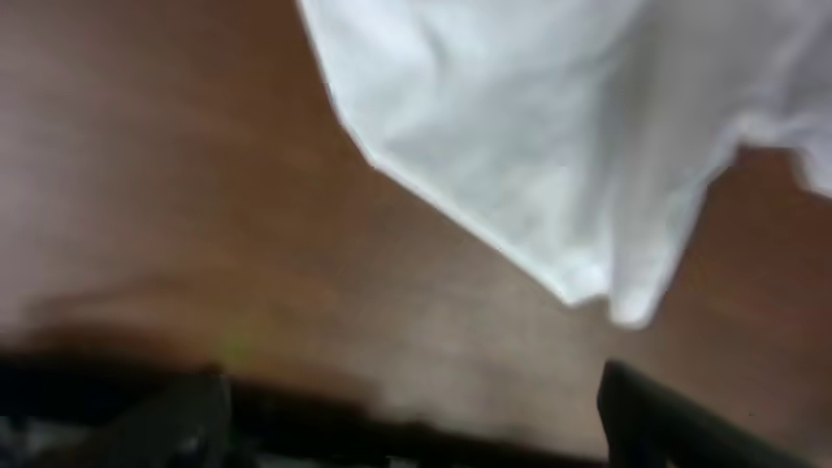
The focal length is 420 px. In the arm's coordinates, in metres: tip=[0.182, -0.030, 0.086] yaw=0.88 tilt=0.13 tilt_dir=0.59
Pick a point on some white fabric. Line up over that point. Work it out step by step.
White fabric: pixel (555, 112)
Where the gripper would land: (387, 207)
Gap right in the picture ~ 0.068 m
Gap up in the picture ~ 0.039 m
Picture right, in the arm's axes = (cos(yaw), sin(yaw)) = (cos(0.88), sin(0.88)) = (0.637, 0.771)
Picture up, in the arm's axes = (-sin(yaw), cos(yaw)) = (-0.771, 0.637)
Move = gap right * picture right + gap up * picture up = 0.068 * (0.637, 0.771) + 0.039 * (-0.771, 0.637) = (0.013, 0.077) m
Target = tip + move = (0.182, -0.030) + (0.013, 0.077) = (0.195, 0.047) m
Distance to move = sqrt(0.013**2 + 0.077**2) = 0.078 m
Lined up to begin with (within 0.02 m)? 0.078 >= 0.02, so no
